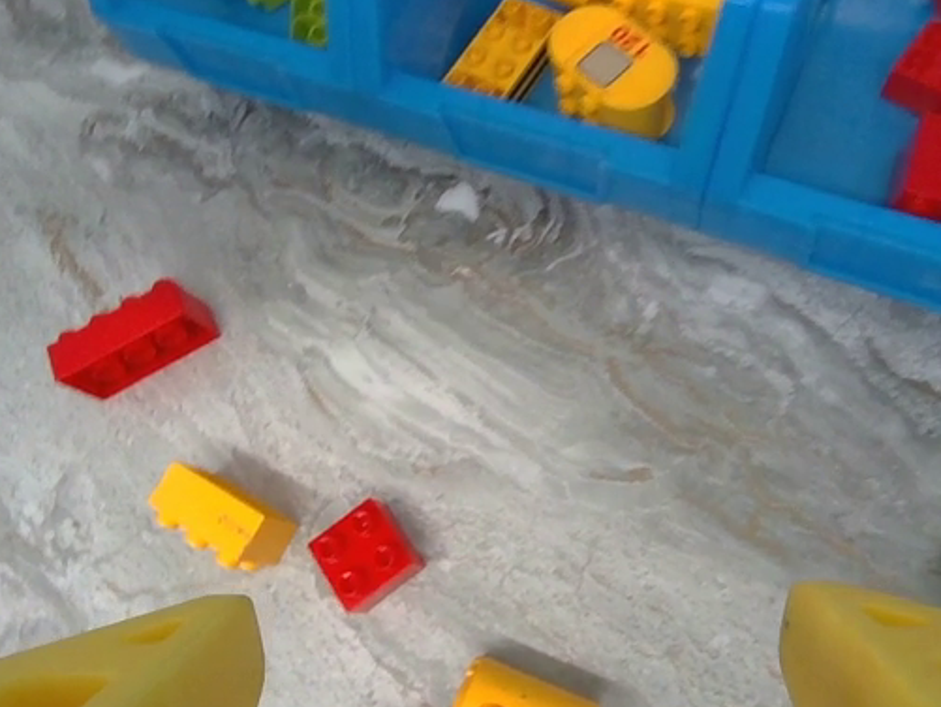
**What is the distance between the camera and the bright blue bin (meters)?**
0.260

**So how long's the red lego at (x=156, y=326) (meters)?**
0.066

